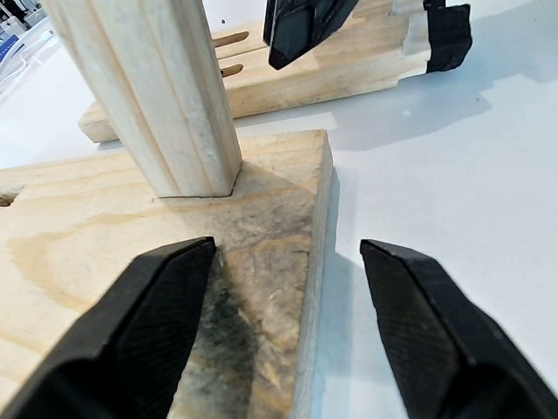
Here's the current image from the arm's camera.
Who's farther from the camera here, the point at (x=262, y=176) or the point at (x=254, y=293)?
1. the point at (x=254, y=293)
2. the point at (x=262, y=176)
2. the point at (x=262, y=176)
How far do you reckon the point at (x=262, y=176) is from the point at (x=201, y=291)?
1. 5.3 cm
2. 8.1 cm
1. 5.3 cm
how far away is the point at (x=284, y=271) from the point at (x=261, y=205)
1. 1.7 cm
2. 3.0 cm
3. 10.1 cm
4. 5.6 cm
2. 3.0 cm
